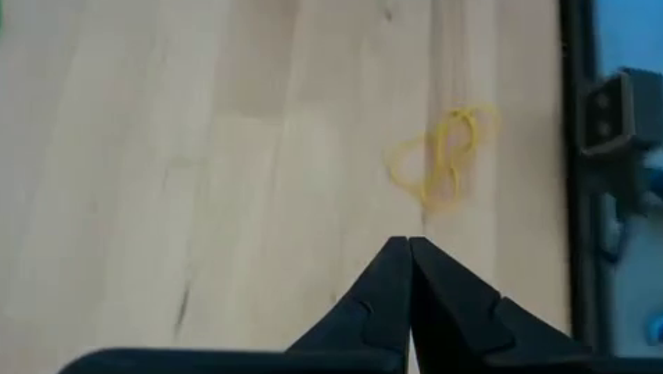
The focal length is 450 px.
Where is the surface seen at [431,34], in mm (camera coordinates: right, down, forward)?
(71, -108, 313)

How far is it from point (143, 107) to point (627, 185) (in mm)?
300

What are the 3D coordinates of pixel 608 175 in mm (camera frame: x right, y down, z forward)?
(173, -7, 272)

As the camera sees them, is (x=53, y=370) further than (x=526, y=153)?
No

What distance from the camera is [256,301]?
268mm

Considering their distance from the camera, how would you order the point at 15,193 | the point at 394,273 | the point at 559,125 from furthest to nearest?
the point at 559,125, the point at 15,193, the point at 394,273

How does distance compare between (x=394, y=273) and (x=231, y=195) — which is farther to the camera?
(x=231, y=195)

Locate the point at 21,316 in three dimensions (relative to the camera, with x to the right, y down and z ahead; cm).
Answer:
(-17.5, 7.3, 26.1)

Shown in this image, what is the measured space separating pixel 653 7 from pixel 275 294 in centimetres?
130.2

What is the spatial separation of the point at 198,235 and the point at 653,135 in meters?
0.268

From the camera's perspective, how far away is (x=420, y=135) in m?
0.295

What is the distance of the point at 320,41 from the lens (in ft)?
1.010

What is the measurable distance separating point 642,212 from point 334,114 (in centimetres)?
19.3

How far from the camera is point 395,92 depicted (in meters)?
0.301

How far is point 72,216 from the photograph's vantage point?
0.275 metres

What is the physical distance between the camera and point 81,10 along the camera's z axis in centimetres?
30.7

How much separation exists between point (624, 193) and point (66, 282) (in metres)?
0.331

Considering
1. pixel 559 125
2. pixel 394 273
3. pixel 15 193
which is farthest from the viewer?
pixel 559 125

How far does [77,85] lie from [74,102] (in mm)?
12

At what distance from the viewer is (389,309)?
0.227 ft

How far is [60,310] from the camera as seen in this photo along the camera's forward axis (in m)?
0.263

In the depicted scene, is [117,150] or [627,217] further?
[117,150]

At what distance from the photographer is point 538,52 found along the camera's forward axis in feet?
1.028
